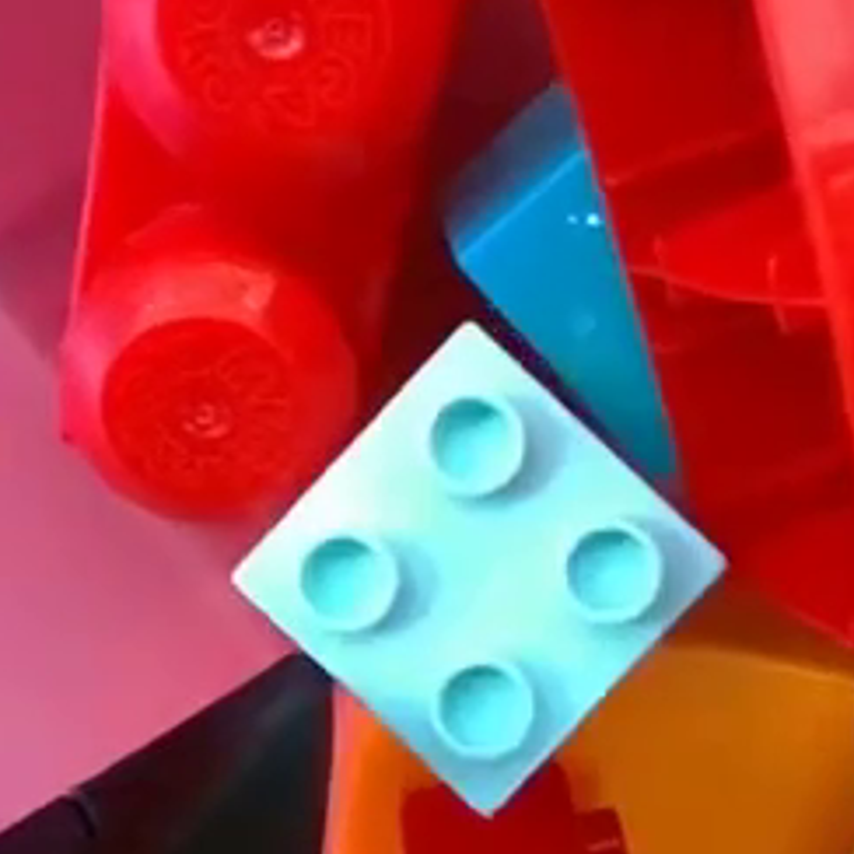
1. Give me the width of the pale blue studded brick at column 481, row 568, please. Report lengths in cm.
3.1 cm wide.
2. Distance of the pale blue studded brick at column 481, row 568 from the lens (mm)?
About 97 mm.
